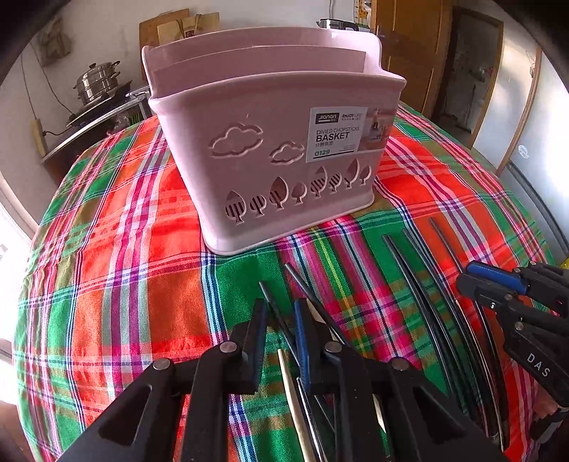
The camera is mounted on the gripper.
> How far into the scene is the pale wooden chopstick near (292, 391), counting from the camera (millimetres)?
The camera is 99 mm from the pale wooden chopstick near (292, 391).
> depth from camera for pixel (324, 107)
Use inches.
Approximately 3.6 in.
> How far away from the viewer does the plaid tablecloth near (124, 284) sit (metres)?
About 0.131 m.
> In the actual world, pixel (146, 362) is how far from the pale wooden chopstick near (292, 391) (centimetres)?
I get 9.0 cm.
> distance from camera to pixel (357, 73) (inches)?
I'd say 3.1 in.
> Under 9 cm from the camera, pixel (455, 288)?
No
